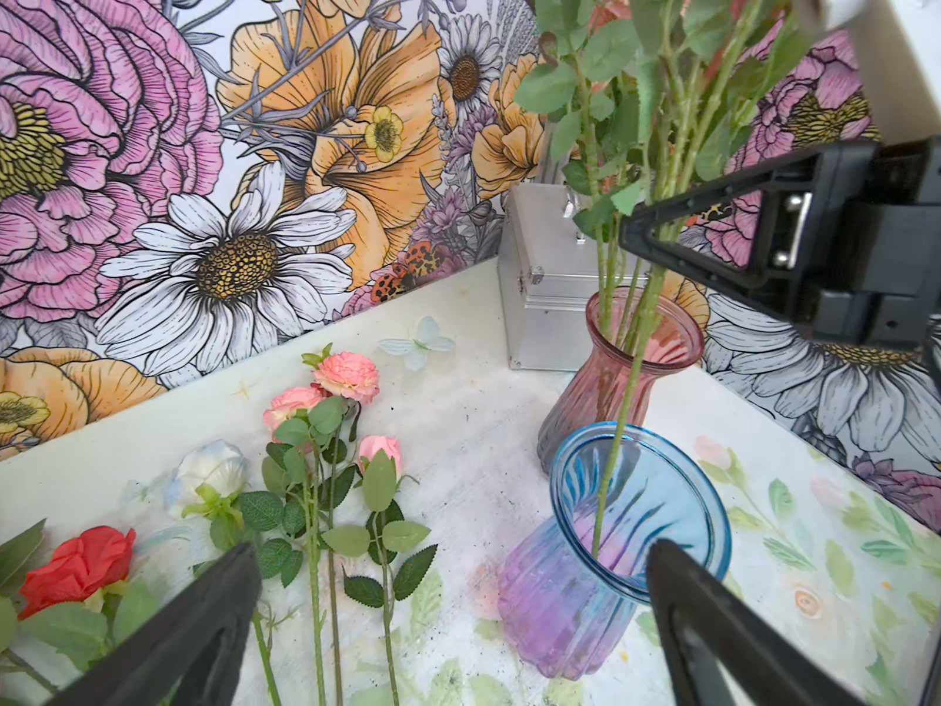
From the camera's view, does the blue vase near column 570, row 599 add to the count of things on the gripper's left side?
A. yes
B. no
B

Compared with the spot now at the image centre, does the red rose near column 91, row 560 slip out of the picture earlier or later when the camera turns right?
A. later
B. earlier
B

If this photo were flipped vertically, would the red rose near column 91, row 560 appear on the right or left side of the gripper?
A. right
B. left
B

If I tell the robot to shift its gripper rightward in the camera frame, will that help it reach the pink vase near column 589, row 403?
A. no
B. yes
B

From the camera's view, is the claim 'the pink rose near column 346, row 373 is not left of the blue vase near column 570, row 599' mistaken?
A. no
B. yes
B

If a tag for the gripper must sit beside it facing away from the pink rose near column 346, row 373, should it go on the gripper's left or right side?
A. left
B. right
B

